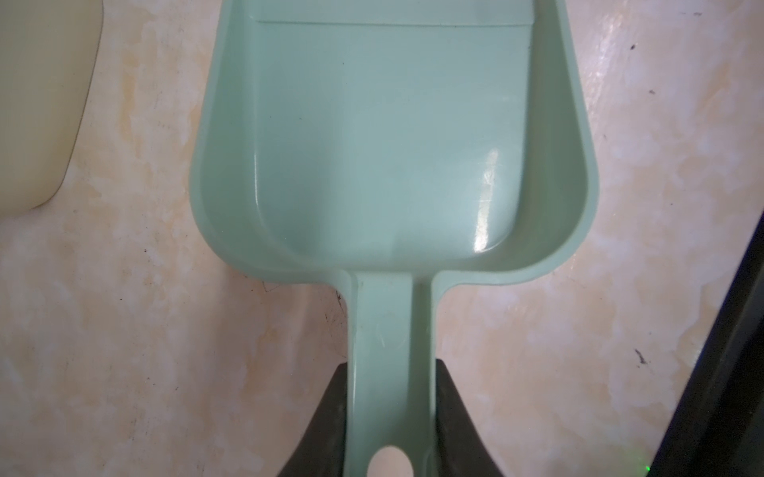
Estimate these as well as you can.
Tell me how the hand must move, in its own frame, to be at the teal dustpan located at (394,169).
right 0.2 in, up 2.1 in, forward 2.6 in
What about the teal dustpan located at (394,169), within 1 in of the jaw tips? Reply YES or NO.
NO
